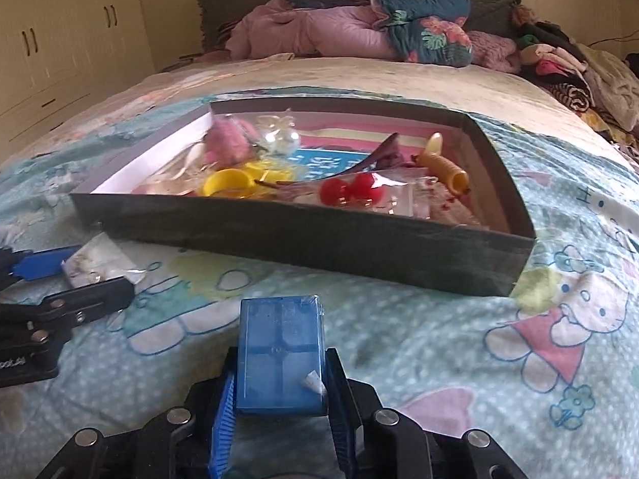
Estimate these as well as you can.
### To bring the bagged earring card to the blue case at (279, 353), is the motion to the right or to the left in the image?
right

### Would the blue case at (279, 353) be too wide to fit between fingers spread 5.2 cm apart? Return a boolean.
false

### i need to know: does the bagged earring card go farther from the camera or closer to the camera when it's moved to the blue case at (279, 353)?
closer

